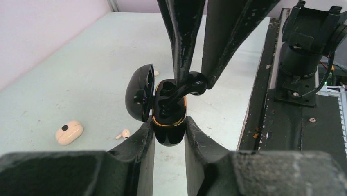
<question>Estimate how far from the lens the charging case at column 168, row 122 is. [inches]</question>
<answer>4.4 inches.</answer>
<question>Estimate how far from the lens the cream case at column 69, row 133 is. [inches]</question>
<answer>14.3 inches.</answer>
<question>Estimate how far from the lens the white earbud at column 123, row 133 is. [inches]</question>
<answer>14.0 inches.</answer>
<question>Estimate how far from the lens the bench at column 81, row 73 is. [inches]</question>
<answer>21.1 inches.</answer>
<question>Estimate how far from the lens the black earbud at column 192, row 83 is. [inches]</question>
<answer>4.2 inches.</answer>
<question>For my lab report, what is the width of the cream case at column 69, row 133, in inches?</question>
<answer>1.5 inches.</answer>
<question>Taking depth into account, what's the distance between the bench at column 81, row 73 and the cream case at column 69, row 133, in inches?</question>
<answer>9.3 inches.</answer>
